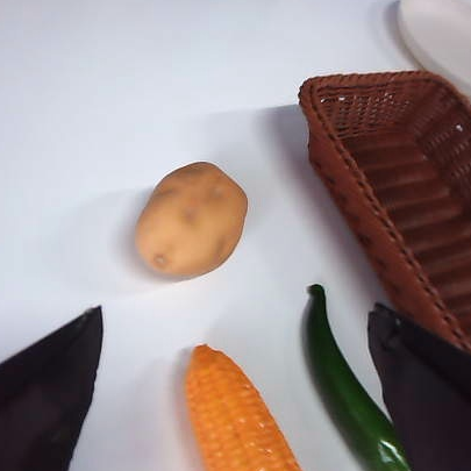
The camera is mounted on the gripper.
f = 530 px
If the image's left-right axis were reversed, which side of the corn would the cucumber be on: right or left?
left

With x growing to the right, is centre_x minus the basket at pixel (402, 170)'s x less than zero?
yes

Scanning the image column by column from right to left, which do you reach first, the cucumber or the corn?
the cucumber

